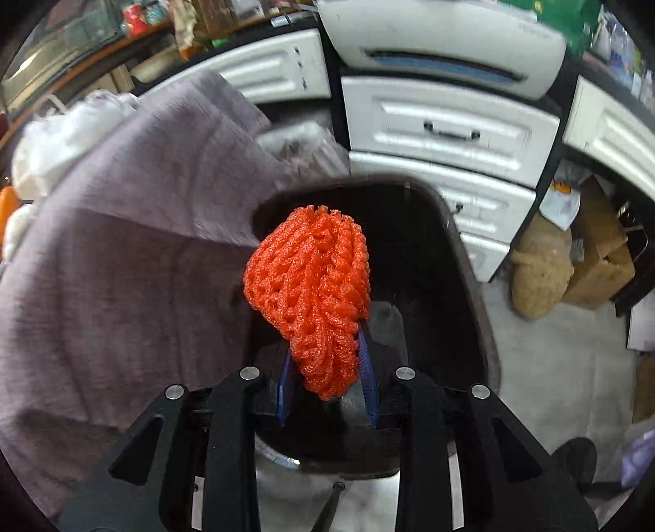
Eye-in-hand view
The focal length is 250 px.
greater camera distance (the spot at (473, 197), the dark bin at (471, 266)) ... spot at (473, 197)
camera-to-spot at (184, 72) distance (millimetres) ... 431
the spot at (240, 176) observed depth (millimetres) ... 191
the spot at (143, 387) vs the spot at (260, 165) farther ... spot at (260, 165)
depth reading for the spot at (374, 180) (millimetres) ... 289
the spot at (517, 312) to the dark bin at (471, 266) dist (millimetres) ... 700
